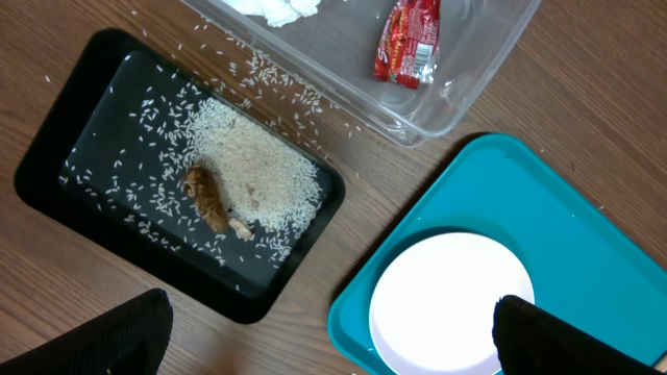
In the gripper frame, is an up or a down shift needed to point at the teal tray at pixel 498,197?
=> In the gripper's own frame, the vertical direction toward the teal tray at pixel 498,197 is down.
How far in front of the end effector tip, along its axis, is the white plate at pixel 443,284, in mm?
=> Still 229 millimeters.
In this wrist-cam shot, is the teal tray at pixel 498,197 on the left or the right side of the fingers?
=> My answer: right.
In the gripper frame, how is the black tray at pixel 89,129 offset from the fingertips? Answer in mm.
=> In gripper coordinates, the offset from the fingertips to the black tray at pixel 89,129 is 250 millimeters to the left, 23 millimeters down and 260 millimeters forward.
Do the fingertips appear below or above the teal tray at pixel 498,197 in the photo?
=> In the photo, the fingertips are below the teal tray at pixel 498,197.
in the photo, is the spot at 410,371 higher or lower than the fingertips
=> The spot at 410,371 is lower in the photo.
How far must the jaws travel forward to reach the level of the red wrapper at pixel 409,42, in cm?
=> About 27.9 centimeters, forward only.
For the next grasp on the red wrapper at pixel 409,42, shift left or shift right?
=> Right, I think.
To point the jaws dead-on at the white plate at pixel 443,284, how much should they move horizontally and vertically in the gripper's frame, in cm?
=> The sideways and vertical offset from the gripper's axis to the white plate at pixel 443,284 is 12.4 centimeters to the right and 19.7 centimeters down.
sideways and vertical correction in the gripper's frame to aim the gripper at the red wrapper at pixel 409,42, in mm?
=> Shift 70 millimeters to the right and 56 millimeters up.
